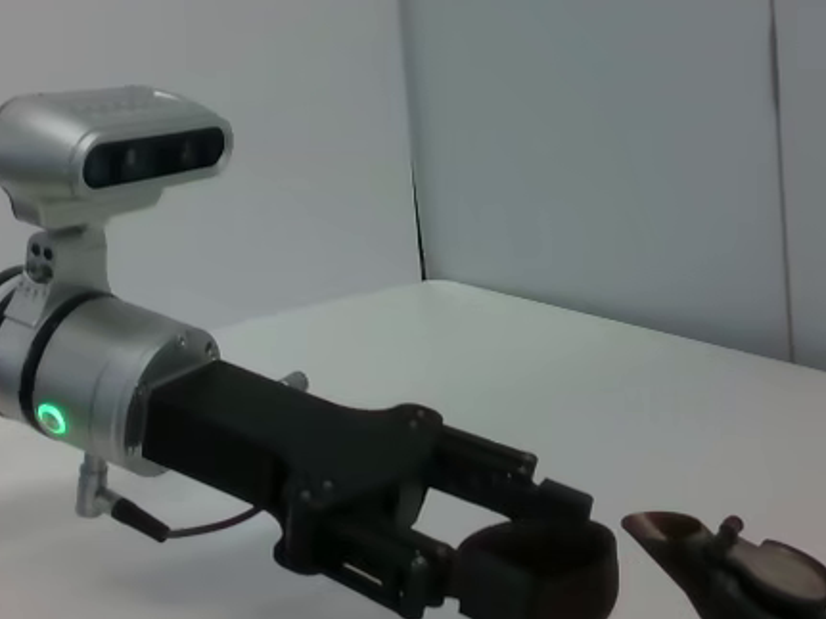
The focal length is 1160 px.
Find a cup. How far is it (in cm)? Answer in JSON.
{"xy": [539, 585], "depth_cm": 33.1}
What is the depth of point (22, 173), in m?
0.40
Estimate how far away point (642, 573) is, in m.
0.46
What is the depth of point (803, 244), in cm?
69.0
